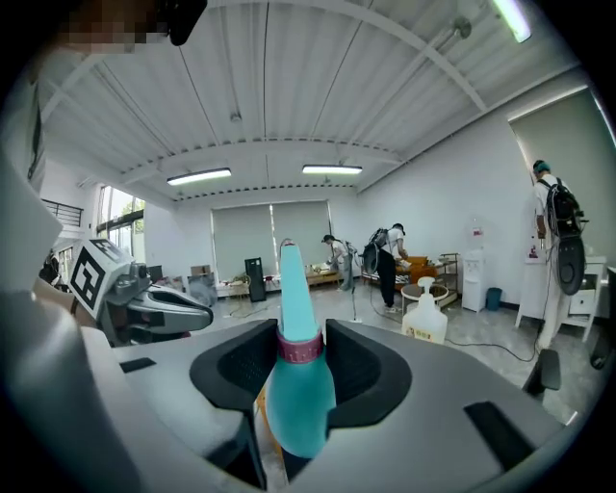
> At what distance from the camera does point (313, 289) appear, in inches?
145.6 in
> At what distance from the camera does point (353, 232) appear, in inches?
170.4 in
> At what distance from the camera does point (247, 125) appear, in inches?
60.8 in
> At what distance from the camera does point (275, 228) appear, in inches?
154.5 in
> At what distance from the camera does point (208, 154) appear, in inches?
68.8 in
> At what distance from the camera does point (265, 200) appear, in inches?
149.0 in
